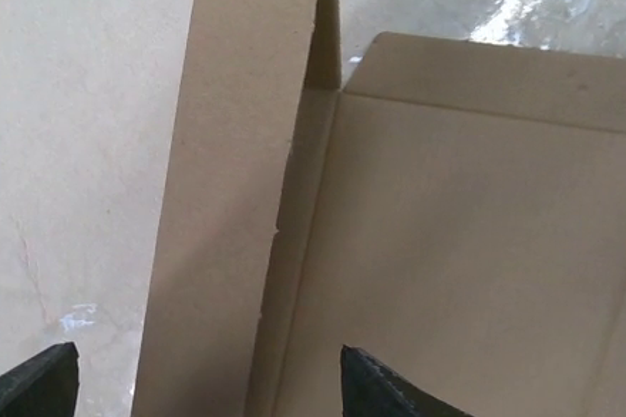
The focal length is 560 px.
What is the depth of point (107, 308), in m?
0.290
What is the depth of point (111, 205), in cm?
28.4
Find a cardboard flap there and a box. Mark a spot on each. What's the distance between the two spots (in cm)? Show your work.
Cardboard flap there: at (596, 93), depth: about 22.4 cm
Box: at (464, 214), depth: about 24.1 cm
Gap across the image: about 6.8 cm
Depth gap = 24.1 - 22.4 = 1.7 cm
Straight-line distance = sqrt(gap across the image^2 + depth gap^2) = sqrt(6.8^2 + 1.7^2) = 7.0 cm
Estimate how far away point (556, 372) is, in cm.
23.7
